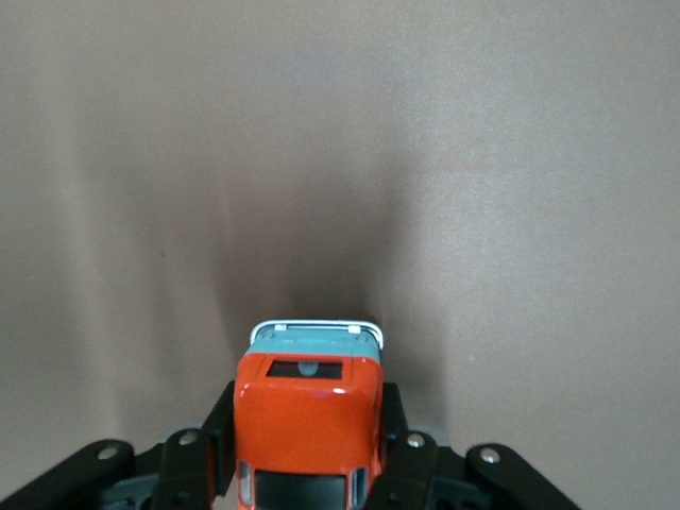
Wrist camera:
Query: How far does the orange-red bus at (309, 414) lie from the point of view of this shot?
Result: roughly 11.8 cm
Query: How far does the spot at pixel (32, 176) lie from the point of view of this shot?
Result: roughly 15.8 cm
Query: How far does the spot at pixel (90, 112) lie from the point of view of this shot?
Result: roughly 15.3 cm
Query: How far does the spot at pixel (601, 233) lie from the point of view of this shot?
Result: roughly 15.0 cm
